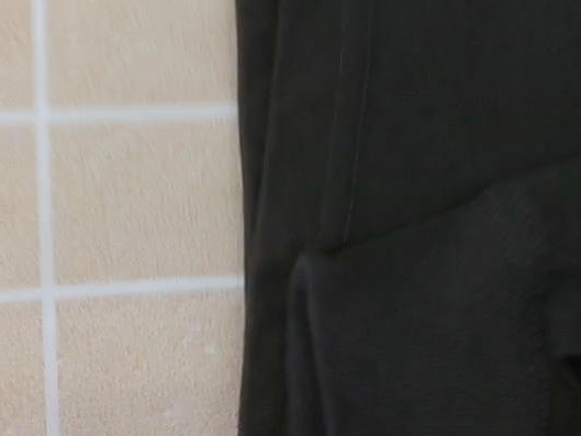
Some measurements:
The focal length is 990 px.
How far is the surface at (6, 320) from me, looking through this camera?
8.6 in
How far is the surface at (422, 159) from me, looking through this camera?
9.3 in
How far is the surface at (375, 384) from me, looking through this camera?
9.2 in
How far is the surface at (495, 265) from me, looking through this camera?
9.4 in
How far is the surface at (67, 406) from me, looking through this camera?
8.7 in
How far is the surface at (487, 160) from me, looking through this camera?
9.4 in
